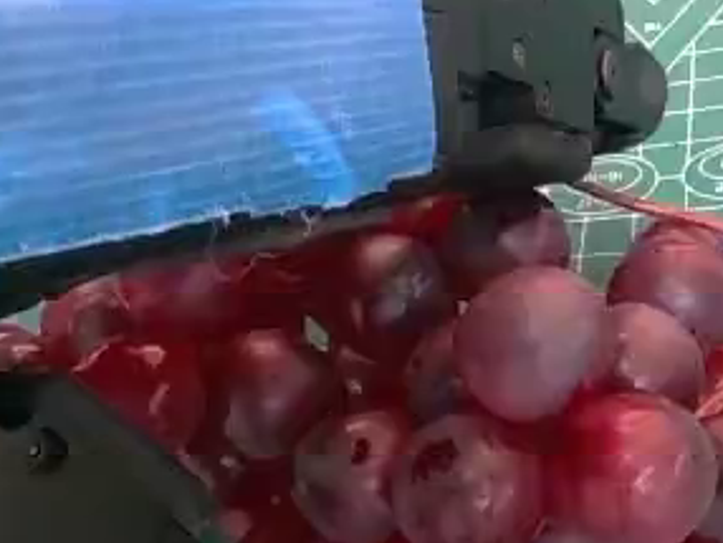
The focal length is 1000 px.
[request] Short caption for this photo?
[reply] Red grapes up close
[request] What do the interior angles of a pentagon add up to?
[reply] 540 degrees
[request] Of pixel (441, 261) and pixel (527, 279), which one is farther from the camera? Tell me briefly.
[reply] The more distant is pixel (441, 261).
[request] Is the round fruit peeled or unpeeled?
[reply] unpeeled
[request] What's the z-distance of the grapes at (511, 438) from the camera in centimeters? Tell me briefly.
[reply] It's roughly 10.8 centimetres from the lens.
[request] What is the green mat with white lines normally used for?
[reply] It protects a work surface while cutting and helps with measuring.
